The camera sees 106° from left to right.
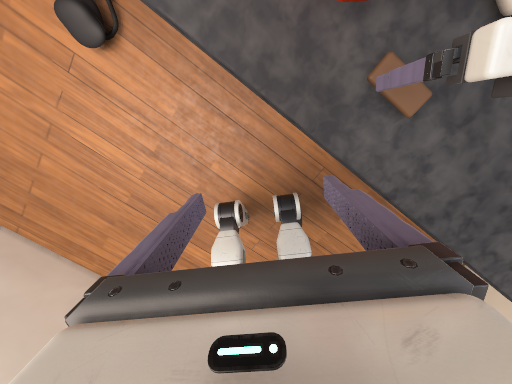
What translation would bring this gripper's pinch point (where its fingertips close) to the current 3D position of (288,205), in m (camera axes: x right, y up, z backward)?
(0.128, -0.053, -0.597)

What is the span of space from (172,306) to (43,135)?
68.02 inches

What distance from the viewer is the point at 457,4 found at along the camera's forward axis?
35.2cm

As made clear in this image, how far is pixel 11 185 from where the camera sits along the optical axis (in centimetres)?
130.3

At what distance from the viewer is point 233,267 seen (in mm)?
77

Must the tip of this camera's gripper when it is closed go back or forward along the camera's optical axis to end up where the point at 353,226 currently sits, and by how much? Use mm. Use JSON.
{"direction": "back", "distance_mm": 71}

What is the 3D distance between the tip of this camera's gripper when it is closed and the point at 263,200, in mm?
1076

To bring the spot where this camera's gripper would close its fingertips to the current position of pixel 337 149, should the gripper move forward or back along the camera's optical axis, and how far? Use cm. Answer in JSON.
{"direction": "forward", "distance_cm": 24.1}

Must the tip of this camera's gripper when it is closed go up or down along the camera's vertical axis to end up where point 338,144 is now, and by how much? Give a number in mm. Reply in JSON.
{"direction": "up", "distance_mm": 113}

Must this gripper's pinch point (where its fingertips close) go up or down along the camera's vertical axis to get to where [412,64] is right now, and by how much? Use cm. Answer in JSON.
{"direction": "up", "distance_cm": 16.8}

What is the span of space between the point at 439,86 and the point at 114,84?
54.60 inches

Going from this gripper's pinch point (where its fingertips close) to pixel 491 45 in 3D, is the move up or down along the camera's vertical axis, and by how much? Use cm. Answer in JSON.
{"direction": "up", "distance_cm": 13.8}

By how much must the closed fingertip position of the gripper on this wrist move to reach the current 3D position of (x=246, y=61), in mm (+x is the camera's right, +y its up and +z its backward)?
(-26, 268, -185)

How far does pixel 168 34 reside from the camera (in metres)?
0.978

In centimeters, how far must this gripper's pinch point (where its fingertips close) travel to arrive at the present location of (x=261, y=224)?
116.0

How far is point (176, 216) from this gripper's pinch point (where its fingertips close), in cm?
8.9

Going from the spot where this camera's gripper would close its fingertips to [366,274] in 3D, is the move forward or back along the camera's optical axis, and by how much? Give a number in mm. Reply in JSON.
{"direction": "back", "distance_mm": 144}

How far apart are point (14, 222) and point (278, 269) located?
2.219 m

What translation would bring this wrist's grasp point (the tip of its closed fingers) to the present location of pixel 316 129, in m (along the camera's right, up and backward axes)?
(0.129, 0.144, -0.227)

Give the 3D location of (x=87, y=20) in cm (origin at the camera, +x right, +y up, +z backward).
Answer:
(-76.8, 78.2, -88.3)
